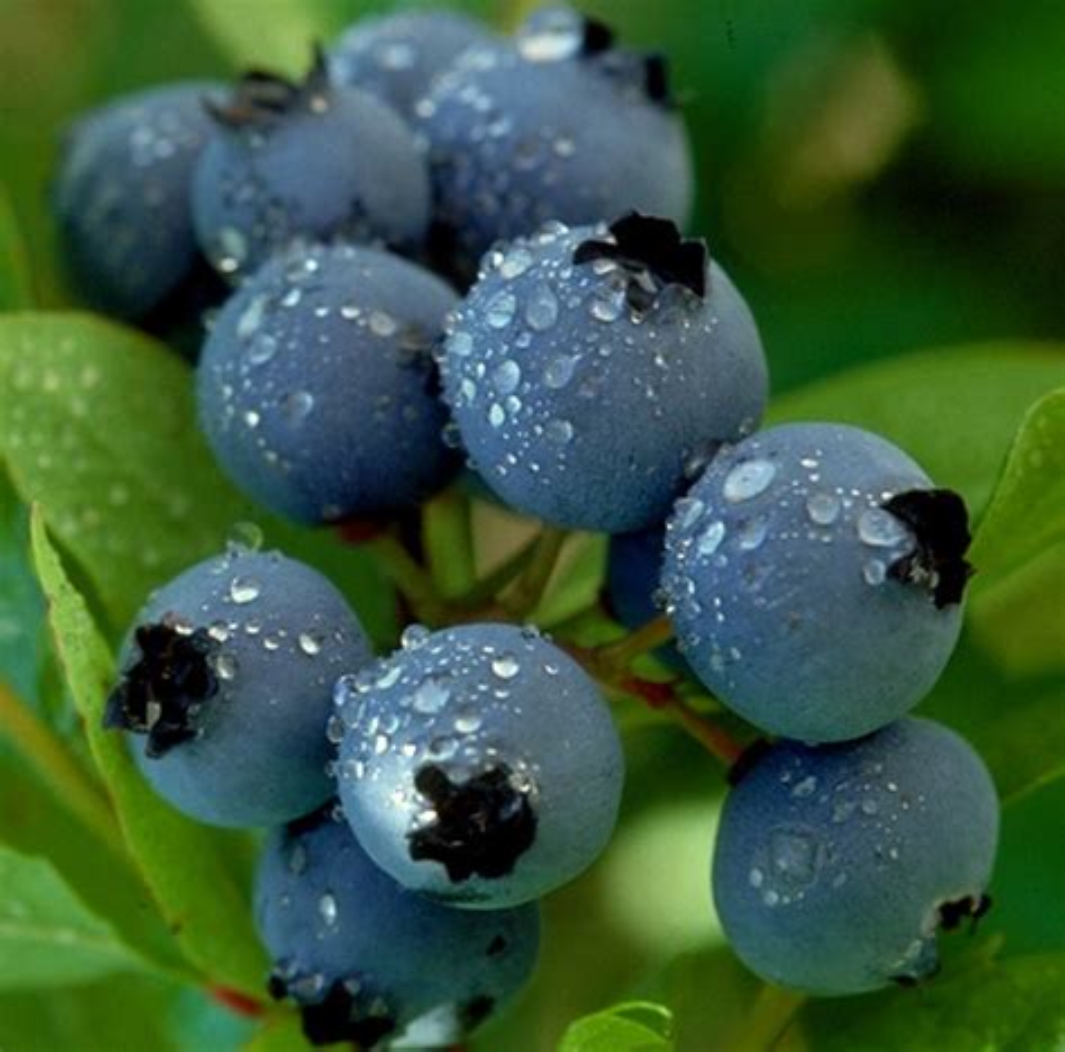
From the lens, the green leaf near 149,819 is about 13.4 cm away.
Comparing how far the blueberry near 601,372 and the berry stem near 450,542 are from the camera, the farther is the berry stem.
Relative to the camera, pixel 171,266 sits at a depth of 15.4 cm.
